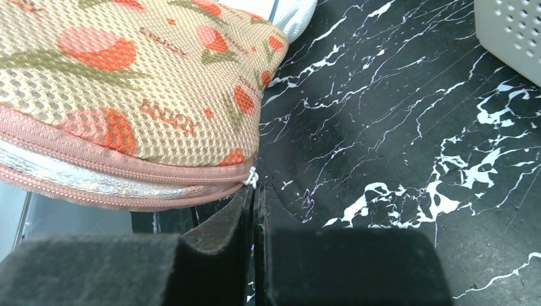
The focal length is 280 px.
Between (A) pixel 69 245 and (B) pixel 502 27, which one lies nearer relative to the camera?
(A) pixel 69 245

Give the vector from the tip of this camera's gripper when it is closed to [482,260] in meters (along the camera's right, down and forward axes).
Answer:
(0.157, 0.056, 0.043)

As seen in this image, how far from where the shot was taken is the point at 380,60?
30.7cm

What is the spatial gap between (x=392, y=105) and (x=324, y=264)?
279 millimetres

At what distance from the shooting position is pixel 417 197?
0.759 ft

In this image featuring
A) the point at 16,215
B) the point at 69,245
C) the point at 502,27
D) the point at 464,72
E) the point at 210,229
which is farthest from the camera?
the point at 16,215

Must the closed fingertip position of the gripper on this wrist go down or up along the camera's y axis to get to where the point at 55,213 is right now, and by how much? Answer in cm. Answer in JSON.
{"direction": "down", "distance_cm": 11.5}

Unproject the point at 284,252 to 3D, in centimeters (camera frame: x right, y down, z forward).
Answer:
(0.2, 1.4, 4.1)

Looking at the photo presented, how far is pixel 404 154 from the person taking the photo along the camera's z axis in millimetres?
252

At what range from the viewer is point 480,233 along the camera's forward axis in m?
0.199

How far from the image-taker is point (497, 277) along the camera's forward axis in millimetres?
185

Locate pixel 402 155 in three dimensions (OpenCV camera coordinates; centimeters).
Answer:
(12.1, 0.0, 25.2)

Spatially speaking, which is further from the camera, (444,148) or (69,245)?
(444,148)

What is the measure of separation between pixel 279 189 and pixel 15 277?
0.286 m

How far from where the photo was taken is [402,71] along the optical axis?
0.938 feet

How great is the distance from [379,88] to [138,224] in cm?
39.3

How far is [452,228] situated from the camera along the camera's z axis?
0.209 meters

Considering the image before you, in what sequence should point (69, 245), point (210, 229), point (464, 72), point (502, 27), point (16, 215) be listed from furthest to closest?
point (16, 215)
point (464, 72)
point (502, 27)
point (210, 229)
point (69, 245)

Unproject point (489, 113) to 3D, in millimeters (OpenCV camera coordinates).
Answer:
(181, -35, 227)

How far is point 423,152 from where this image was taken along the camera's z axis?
24.3 centimetres

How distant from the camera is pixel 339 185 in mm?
275

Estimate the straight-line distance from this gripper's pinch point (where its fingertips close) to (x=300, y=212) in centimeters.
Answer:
14.8

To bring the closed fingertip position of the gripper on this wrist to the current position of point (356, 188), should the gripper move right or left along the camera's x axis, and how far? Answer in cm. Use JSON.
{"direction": "right", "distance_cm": 9.0}

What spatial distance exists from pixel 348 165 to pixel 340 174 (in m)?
0.011

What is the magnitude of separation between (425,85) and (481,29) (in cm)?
5.9

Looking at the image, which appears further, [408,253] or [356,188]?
[356,188]

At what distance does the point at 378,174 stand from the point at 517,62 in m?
0.135
